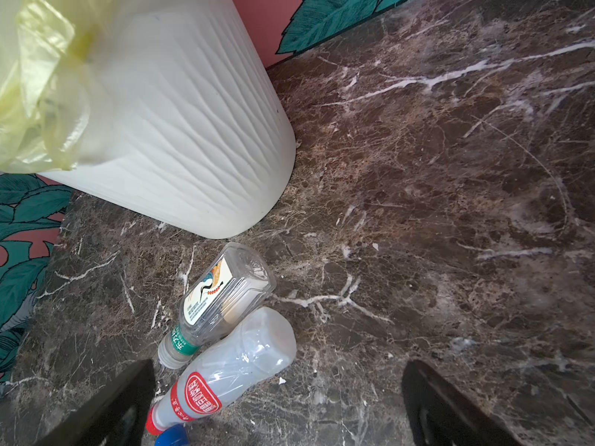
> How long would a straight line from point (525, 23) to the red-labelled bottle near (228, 371) be, in inches? Reply in plain English.
~18 inches
> How long would a straight line from point (385, 208) to the crane-pictured bottle near (224, 294) be, in inches? Reply in plain English.
~7 inches
> How long would a straight line from point (469, 267) to point (259, 43) be, in inches? Reply in plain English.
~18 inches
> How long would a straight line from point (35, 76) to point (126, 285) be, in inches? Reply in plain English.
~15 inches
> Please tell me whether point (525, 23) or the red-labelled bottle near (228, 371) is farther from the camera. Reply in plain English.
Point (525, 23), it's more distant.
> how far away is the crane-pictured bottle near (224, 294) from the camera in this shot
(in inches) Reply in plain English.
Roughly 10 inches from the viewpoint.
> Give me the range from the camera to point (469, 267). (in inches) Reply in plain English.
About 9 inches from the camera.
